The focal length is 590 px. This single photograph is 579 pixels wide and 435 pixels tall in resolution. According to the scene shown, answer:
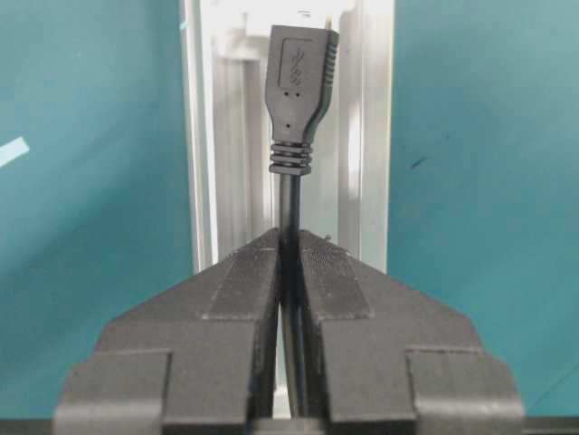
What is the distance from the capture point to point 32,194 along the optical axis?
176 mm

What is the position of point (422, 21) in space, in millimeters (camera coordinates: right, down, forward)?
(49, -74, 212)

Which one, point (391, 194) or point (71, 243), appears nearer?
point (71, 243)

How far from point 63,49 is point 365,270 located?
11.4cm

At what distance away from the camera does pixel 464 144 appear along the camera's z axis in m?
0.23

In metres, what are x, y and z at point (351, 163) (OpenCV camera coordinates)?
(0.021, -0.020, 0.191)

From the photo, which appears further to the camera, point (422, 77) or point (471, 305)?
point (471, 305)

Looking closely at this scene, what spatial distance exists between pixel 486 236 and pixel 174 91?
0.14m

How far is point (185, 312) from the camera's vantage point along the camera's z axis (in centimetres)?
9.2

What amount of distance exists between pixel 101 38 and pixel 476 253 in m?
0.17

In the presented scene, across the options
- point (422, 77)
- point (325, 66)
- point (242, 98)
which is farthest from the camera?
point (422, 77)

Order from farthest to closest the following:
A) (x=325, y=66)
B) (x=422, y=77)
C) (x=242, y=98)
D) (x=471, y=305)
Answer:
(x=471, y=305), (x=422, y=77), (x=242, y=98), (x=325, y=66)

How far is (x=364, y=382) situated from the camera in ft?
0.24

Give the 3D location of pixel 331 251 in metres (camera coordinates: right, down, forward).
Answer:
(0.011, 0.006, 0.136)

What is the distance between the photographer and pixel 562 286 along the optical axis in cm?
26.8

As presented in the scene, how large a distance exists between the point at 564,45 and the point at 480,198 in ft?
0.23

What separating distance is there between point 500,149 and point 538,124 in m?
0.02

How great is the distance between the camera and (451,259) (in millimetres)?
241

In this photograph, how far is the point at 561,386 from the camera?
0.28 meters

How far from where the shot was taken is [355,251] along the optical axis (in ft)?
0.65

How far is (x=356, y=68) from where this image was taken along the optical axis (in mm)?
181

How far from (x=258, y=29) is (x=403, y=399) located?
0.373 feet

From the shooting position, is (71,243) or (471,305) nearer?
(71,243)
